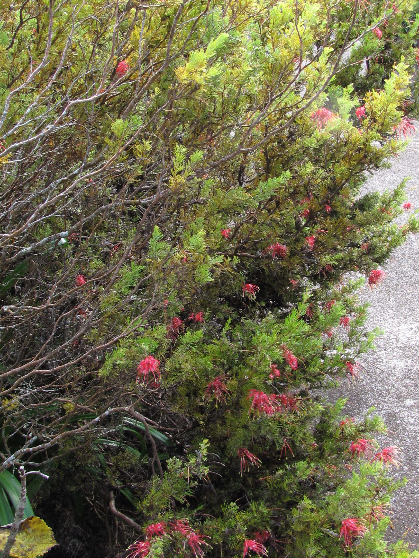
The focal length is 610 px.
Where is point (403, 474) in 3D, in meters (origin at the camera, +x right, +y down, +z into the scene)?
(0.93, 0.93, 2.93)

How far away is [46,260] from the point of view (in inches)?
88.6

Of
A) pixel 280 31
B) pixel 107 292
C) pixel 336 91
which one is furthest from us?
pixel 336 91

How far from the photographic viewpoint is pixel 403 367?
3757mm

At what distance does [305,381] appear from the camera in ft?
7.72

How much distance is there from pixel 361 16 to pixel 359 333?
1.70 m

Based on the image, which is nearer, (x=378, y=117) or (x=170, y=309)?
(x=170, y=309)

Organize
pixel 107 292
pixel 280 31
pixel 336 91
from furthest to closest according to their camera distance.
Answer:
1. pixel 336 91
2. pixel 280 31
3. pixel 107 292

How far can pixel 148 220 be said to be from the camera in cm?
208

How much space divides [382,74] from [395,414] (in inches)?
74.8

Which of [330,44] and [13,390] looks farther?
[330,44]

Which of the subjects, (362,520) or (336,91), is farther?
(336,91)

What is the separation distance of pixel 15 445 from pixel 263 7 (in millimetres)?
1990

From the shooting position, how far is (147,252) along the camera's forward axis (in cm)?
207

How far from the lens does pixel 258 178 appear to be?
256 centimetres

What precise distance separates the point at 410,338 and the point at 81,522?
2.62m

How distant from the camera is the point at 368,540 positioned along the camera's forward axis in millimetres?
1764

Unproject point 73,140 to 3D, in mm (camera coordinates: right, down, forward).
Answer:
(-486, -501, 2168)

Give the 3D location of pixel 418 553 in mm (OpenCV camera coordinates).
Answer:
(635, 829, 1868)

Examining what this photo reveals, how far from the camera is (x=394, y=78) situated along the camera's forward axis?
266cm

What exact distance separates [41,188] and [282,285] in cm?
125

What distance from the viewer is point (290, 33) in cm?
226

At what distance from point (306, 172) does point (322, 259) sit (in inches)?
16.8
